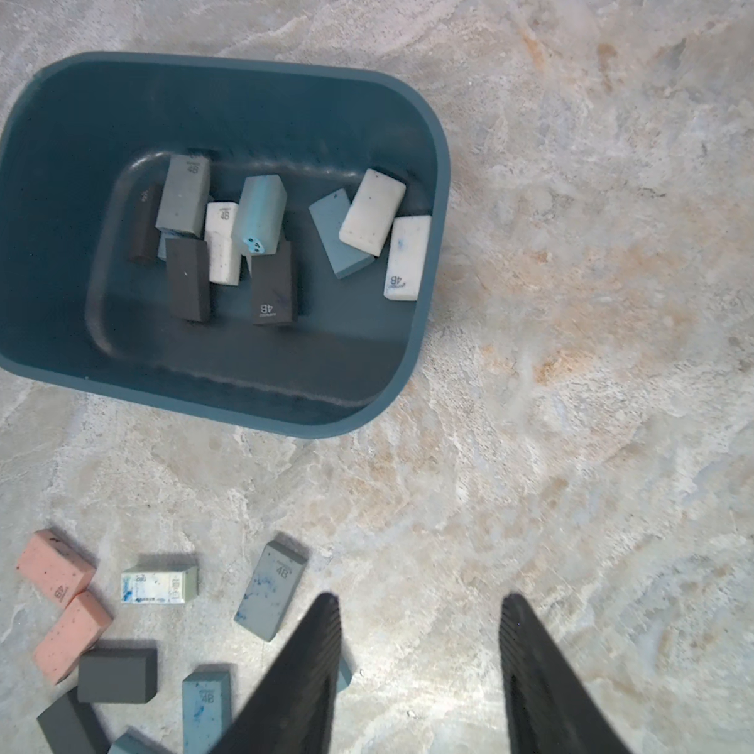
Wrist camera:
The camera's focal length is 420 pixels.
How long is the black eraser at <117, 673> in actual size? 4.7cm.
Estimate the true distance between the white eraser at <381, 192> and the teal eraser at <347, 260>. 4.1cm.
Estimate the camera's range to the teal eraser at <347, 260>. 24.8cm.
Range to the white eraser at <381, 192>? 24.6cm.
